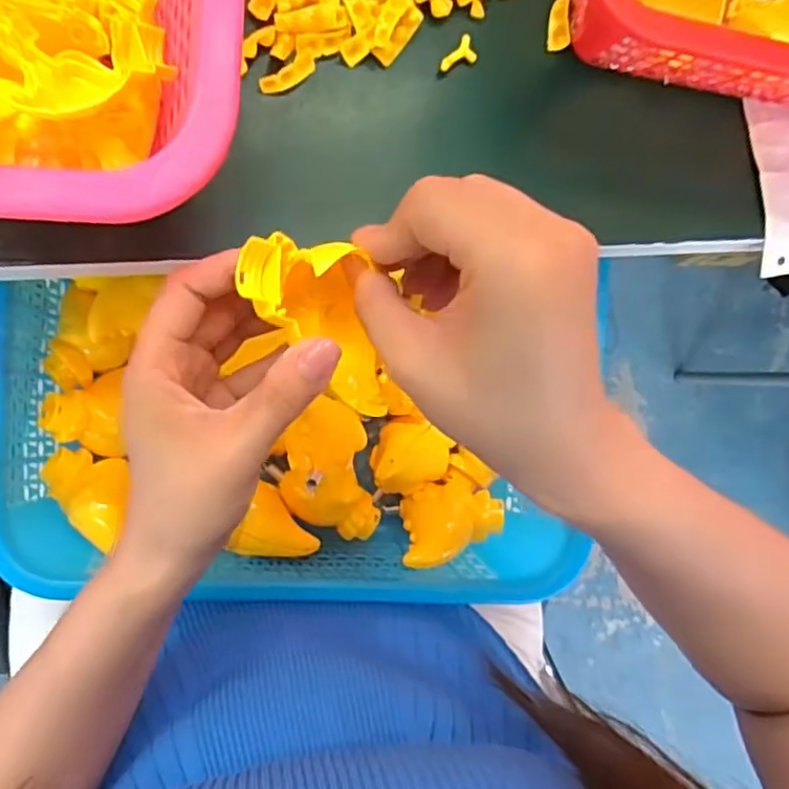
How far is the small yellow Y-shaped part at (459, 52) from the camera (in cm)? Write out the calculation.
Endpoints: (471, 37), (440, 73)
Physical size ≈ 2.4 cm
Size in the image = √((471 - 440)² + (73 - 37)²) = 48 px
Focal length ≈ 640 px
Depth = focal length × physical size / size in the image = 640 × 2.4 / 48 = 32.0 cm
